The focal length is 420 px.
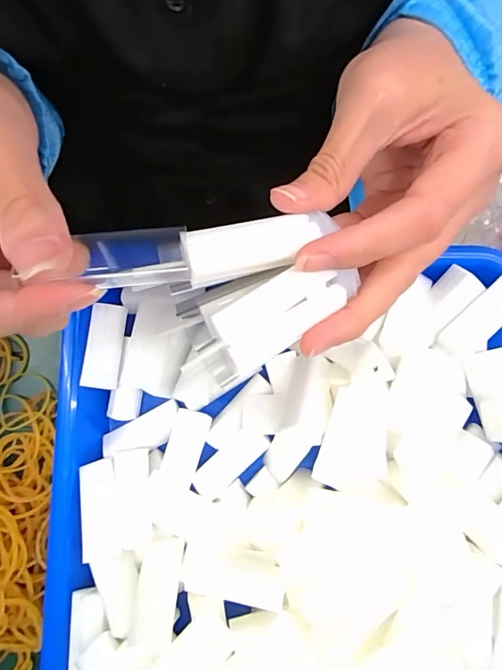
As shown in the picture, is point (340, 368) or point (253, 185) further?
point (253, 185)

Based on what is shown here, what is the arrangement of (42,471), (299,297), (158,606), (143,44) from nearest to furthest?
1. (299,297)
2. (143,44)
3. (158,606)
4. (42,471)

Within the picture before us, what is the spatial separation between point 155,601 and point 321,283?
0.538 ft

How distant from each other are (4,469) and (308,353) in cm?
19.4

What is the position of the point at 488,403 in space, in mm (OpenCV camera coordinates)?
(121, 35, 210)

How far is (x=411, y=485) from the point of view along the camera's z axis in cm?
20.2

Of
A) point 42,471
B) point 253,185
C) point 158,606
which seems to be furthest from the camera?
point 253,185

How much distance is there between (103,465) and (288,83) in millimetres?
212

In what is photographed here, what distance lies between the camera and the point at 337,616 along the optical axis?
0.609 ft

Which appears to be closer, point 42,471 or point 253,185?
point 42,471

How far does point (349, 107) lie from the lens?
0.480 feet

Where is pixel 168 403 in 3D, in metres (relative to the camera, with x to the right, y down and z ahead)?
(-0.046, 0.039, 0.237)

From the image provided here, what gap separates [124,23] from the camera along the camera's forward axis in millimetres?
163

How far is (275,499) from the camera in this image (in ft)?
0.724

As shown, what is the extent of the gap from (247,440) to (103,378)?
83 millimetres

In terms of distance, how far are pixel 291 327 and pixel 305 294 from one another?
1.2cm

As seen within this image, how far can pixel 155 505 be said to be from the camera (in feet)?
0.732

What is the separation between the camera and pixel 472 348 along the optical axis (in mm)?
216

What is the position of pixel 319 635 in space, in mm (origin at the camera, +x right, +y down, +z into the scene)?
(30, 131, 182)

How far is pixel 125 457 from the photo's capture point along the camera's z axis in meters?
0.221

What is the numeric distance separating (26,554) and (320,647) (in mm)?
157

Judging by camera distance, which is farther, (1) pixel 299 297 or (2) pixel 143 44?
(2) pixel 143 44

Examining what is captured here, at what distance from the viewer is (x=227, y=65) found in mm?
179
